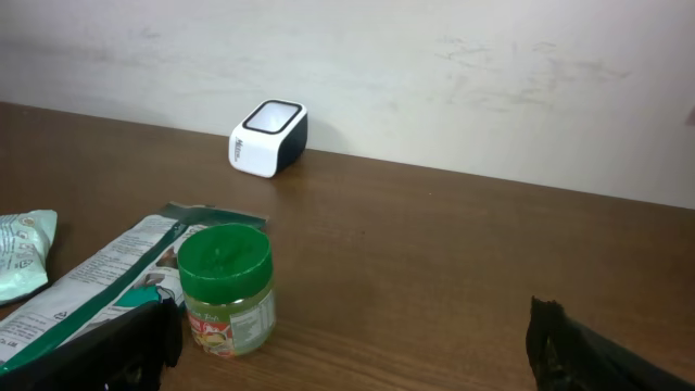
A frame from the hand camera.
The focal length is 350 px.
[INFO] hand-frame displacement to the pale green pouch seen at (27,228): Left by 28.8 centimeters, down by 8.8 centimeters, forward by 20.0 centimeters
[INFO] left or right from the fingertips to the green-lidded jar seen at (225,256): Left
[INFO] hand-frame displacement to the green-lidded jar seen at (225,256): Left by 8.6 centimeters, down by 7.4 centimeters, forward by 13.7 centimeters
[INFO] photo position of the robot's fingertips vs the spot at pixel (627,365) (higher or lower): Higher
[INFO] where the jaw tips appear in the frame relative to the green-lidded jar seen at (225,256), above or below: Below
